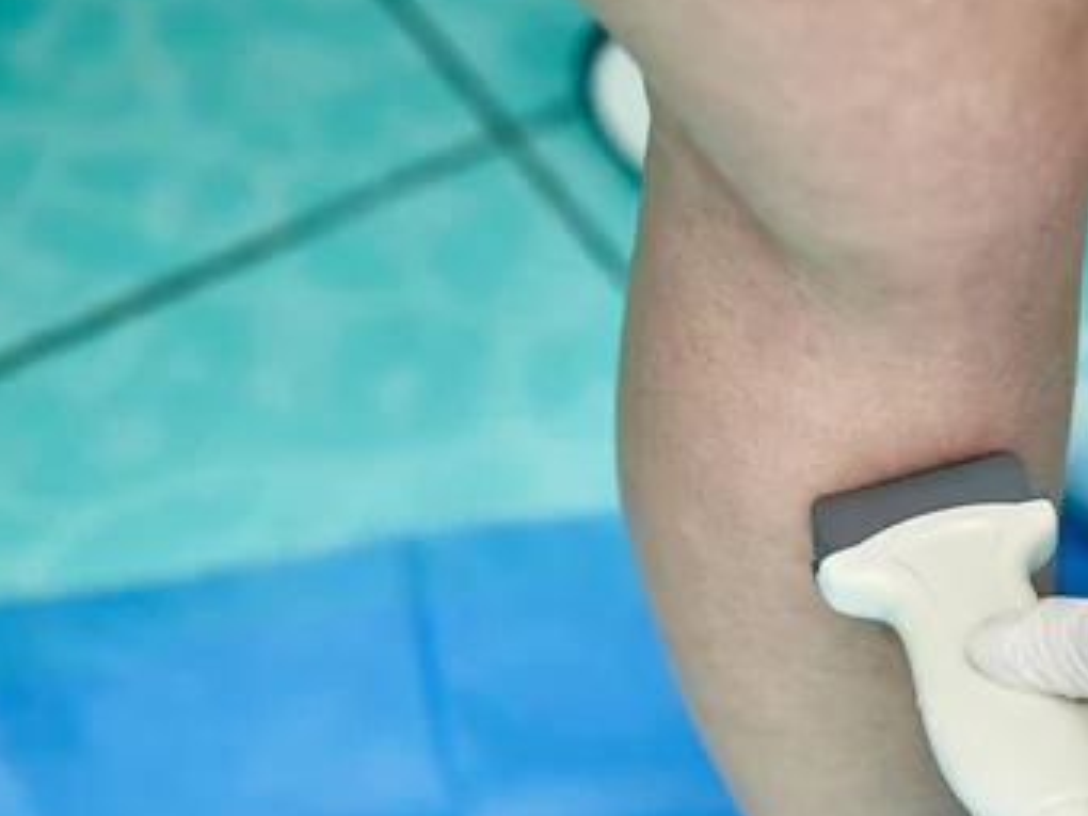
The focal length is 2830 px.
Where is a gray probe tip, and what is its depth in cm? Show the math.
Position in the image: (916, 500)
Endpoints: (814, 529), (1025, 472)
Apparent size = sqrt((1025 - 814)^2 + (529 - 472)^2) = 219 px
Physical size: about 5.3 cm
Distance from the camera = focal length * physical size / apparent size = 2830 * 5.3 / 219 = 68.5 cm
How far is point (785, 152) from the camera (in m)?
0.62
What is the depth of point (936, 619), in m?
0.68
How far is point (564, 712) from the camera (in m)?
0.94
